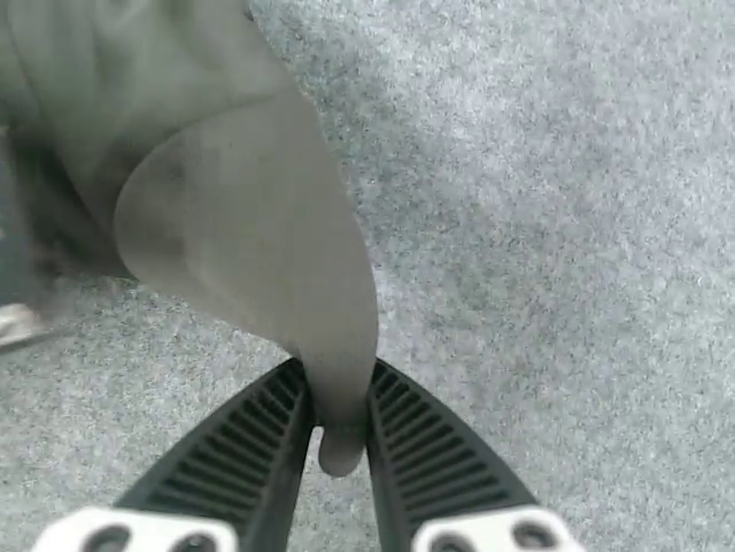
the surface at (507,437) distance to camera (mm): 267
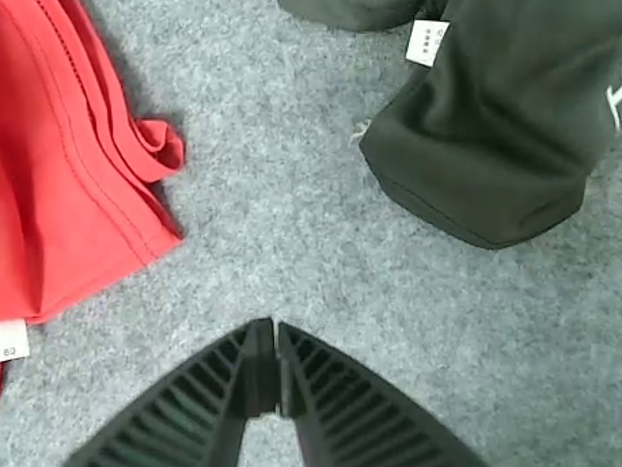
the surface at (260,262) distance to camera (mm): 248
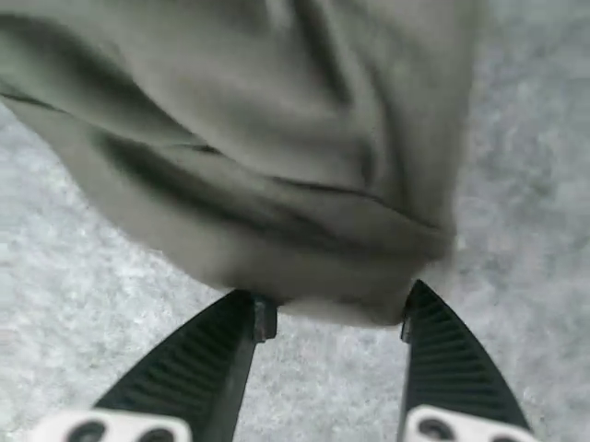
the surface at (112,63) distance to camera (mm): 98
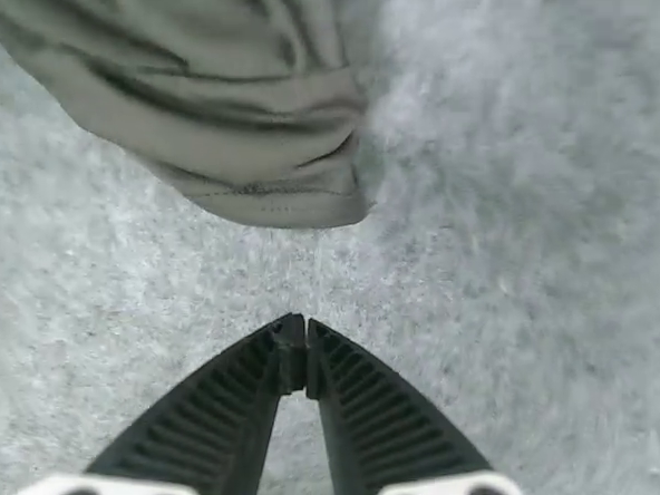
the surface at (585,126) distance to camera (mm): 169
